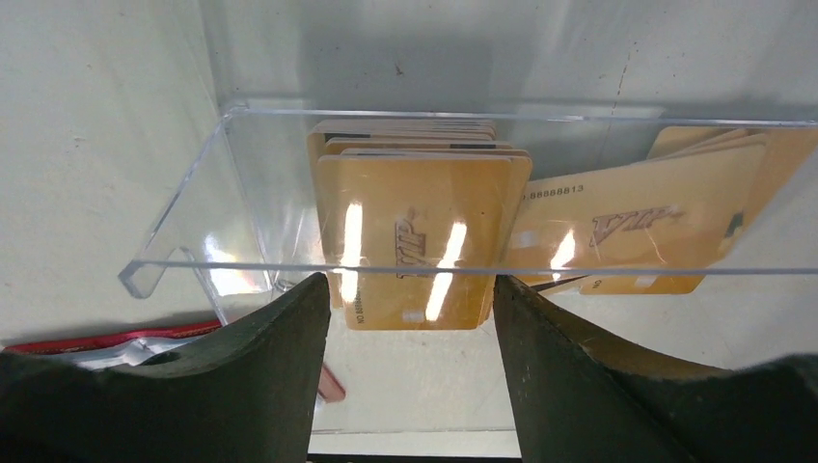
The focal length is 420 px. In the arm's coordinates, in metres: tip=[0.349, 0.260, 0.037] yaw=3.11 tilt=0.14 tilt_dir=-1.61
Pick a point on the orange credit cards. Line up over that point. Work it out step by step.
Orange credit cards: at (415, 236)
Spot straight below the gripper: (410, 281)
Offset right in the picture ≈ 0.001 m
Offset up in the picture ≈ 0.025 m
Picture right, in the arm's axes = (cos(yaw), sin(yaw)) = (cos(3.11), sin(3.11)) = (-1.000, 0.032)
Picture up, in the arm's axes = (-sin(yaw), cos(yaw)) = (-0.032, -1.000)
Move = offset right · picture right + offset up · picture up = 0.001 · (-1.000, 0.032) + 0.025 · (-0.032, -1.000) = (-0.002, -0.025) m
Goal = tip + move = (0.349, 0.260) + (-0.002, -0.025) = (0.347, 0.235) m
Distance to move = √((-0.002)² + (-0.025)²) = 0.025 m
Lined up already (within 0.02 m)? 0.025 ≥ 0.02, so no
